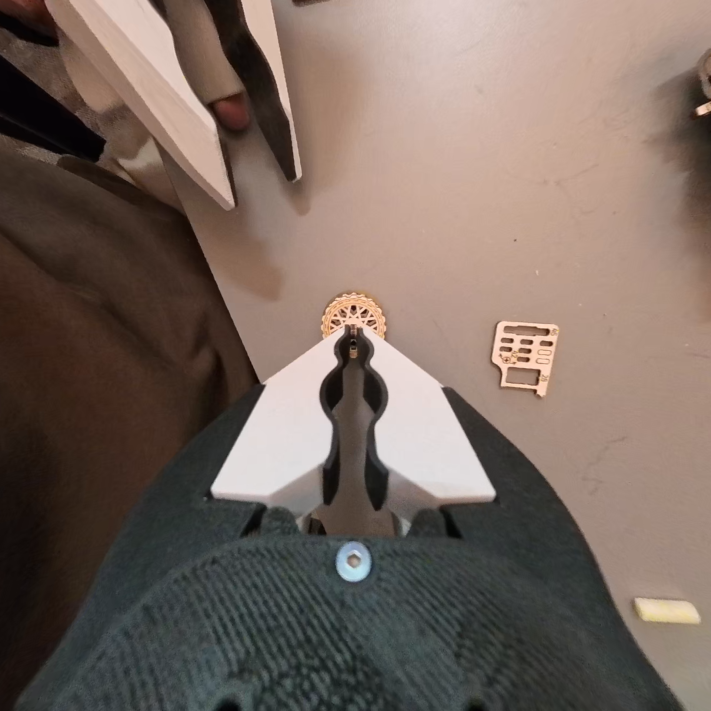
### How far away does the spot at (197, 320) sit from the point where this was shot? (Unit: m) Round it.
~0.20 meters

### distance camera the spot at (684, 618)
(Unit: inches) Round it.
~6 inches

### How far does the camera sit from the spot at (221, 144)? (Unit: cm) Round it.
~11 centimeters

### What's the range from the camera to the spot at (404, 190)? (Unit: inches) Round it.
~6 inches

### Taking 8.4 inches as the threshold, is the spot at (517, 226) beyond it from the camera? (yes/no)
No

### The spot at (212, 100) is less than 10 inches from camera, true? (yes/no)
Yes

